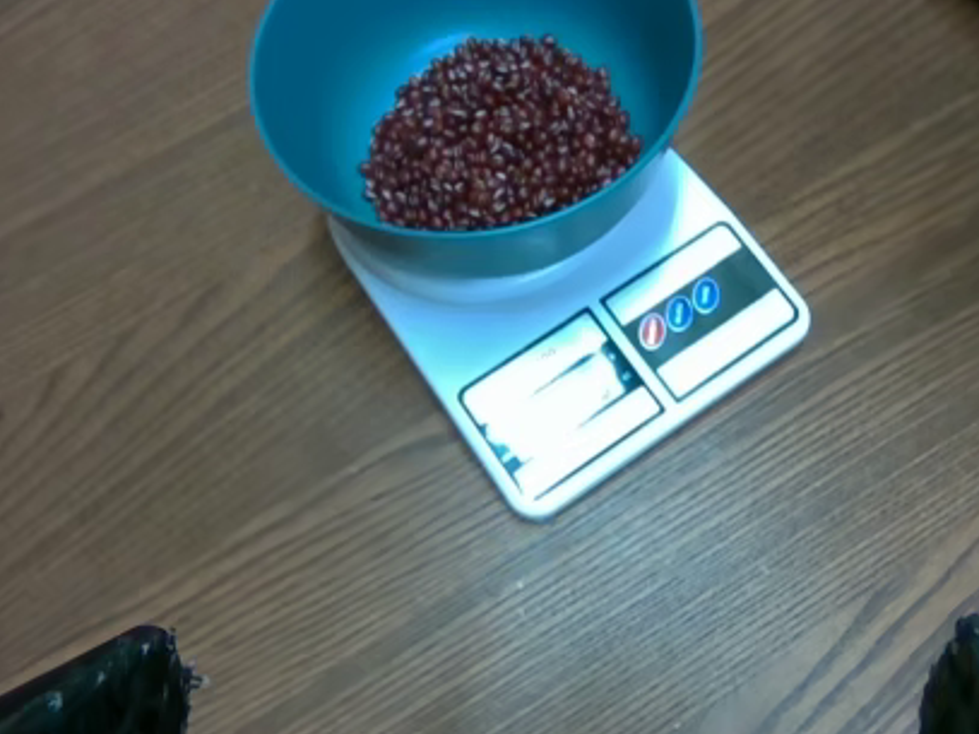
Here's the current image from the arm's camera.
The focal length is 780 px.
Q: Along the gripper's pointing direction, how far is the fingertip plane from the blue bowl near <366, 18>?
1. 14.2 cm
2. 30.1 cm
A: 2.
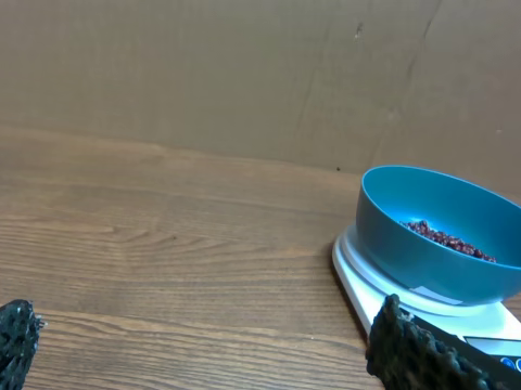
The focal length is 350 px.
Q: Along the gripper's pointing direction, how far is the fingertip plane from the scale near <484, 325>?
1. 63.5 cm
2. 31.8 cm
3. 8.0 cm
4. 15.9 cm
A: 4.
